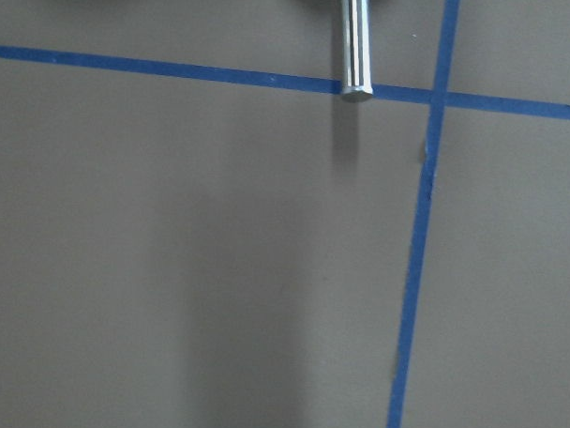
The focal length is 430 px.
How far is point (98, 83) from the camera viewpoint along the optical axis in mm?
329

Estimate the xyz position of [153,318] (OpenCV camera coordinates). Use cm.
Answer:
(-10.1, 8.0, 33.2)

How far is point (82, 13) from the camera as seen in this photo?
1.078ft

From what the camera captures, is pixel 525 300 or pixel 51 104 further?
pixel 51 104

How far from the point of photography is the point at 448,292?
0.309 metres

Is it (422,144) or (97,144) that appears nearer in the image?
(422,144)

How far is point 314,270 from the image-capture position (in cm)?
31.8

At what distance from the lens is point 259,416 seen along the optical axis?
326 millimetres

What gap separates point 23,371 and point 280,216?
242 mm

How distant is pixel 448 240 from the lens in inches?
12.12

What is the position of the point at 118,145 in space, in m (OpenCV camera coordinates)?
(-0.127, -0.052, 0.330)

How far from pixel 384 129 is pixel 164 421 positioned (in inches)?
10.85

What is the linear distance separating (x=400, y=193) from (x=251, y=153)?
0.112m

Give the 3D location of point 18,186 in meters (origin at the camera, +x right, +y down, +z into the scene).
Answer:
(-0.209, -0.022, 0.339)

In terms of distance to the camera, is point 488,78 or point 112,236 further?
point 112,236

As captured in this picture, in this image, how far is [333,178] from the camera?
0.314 m

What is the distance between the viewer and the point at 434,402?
31.3 centimetres

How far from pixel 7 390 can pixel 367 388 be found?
0.286 m

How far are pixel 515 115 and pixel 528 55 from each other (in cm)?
4.2

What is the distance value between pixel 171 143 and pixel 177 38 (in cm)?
7.8

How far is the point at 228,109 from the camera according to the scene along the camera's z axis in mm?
320
